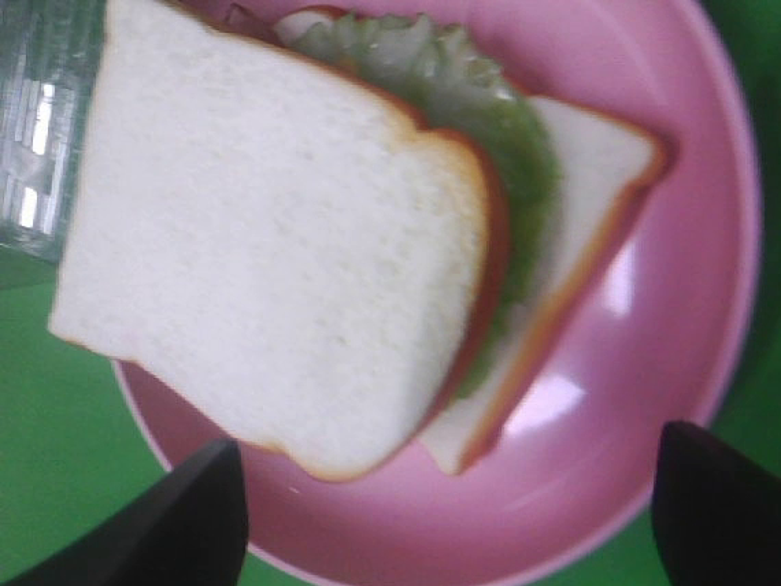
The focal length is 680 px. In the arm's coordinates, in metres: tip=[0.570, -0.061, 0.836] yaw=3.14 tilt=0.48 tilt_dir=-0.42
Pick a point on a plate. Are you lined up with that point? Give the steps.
Plate: pixel (644, 356)
Where the gripper would land: (565, 362)
Error right in the image ≈ 0.023 m
Error up in the image ≈ 0.005 m
Image right, in the arm's axes = (cos(yaw), sin(yaw)) = (cos(3.14), sin(3.14)) = (-1.000, 0.002)
Image up, in the arm's axes = (-sin(yaw), cos(yaw)) = (-0.002, -1.000)
Move = error right * image right + error up * image up = 0.023 * (-1.000, 0.002) + 0.005 * (-0.002, -1.000) = (-0.023, -0.005) m
New position = tip + move = (0.570, -0.061) + (-0.023, -0.005) = (0.547, -0.066) m
Distance to move = sqrt((-0.023)^2 + (-0.005)^2) = 0.024 m
Lined up (within 0.02 m)? 0.024 >= 0.02, so no
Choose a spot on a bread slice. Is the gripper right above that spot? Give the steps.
Bread slice: pixel (284, 247)
Where the gripper would land: (565, 362)
Error right in the image ≈ -0.063 m
Error up in the image ≈ 0.035 m
Image right, in the arm's axes = (cos(yaw), sin(yaw)) = (cos(3.14), sin(3.14)) = (-1.000, 0.002)
Image up, in the arm's axes = (-sin(yaw), cos(yaw)) = (-0.002, -1.000)
Move = error right * image right + error up * image up = -0.063 * (-1.000, 0.002) + 0.035 * (-0.002, -1.000) = (0.063, -0.035) m
New position = tip + move = (0.570, -0.061) + (0.063, -0.035) = (0.633, -0.096) m
Distance to move = sqrt(0.063^2 + (-0.035)^2) = 0.072 m
Lined up (within 0.02 m)? 0.072 >= 0.02, so no
